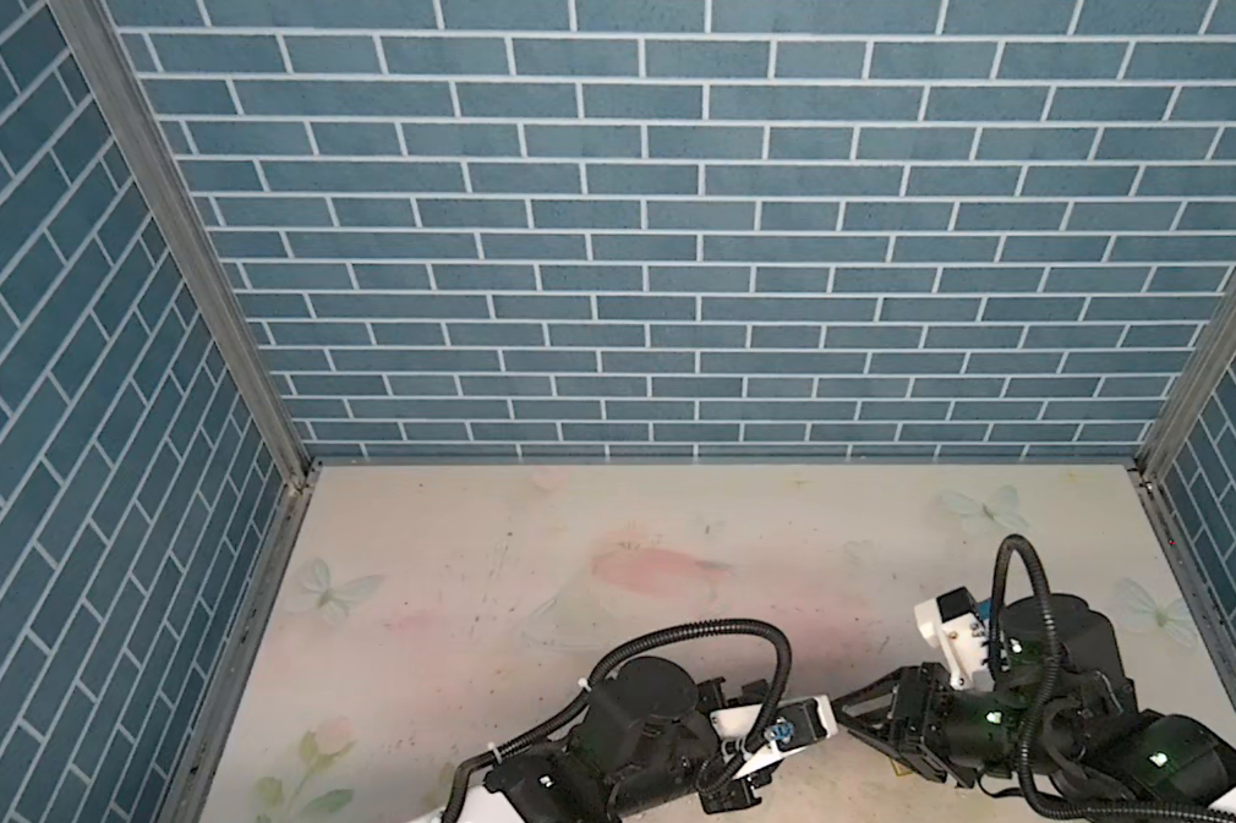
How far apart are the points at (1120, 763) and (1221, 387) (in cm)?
78.7
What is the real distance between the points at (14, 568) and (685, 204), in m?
0.72
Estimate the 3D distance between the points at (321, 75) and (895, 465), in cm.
82.5
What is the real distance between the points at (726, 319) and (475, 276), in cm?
29.9
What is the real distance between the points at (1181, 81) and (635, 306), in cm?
60.6
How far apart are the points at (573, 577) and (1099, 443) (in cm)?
75.2
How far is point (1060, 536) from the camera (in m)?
1.18
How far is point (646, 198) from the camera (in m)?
0.97
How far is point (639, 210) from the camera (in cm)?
98.7
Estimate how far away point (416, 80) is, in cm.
87.9
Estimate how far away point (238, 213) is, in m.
0.99
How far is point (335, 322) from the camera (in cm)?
109.6
